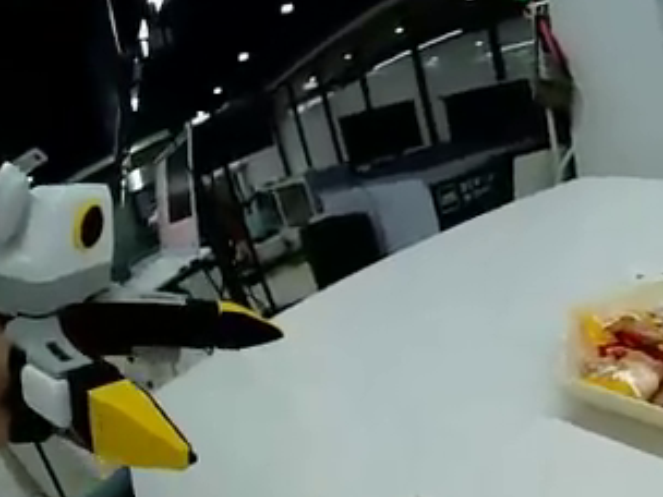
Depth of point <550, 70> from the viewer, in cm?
Somewhere near 244.9 cm.
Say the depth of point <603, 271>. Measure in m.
Estimated at 0.502 m.
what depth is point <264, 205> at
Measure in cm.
496.2 cm or so.
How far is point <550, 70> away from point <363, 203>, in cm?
About 139.8 cm apart.
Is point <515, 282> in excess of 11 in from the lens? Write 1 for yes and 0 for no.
1
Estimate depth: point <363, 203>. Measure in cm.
Looks like 284.8 cm.
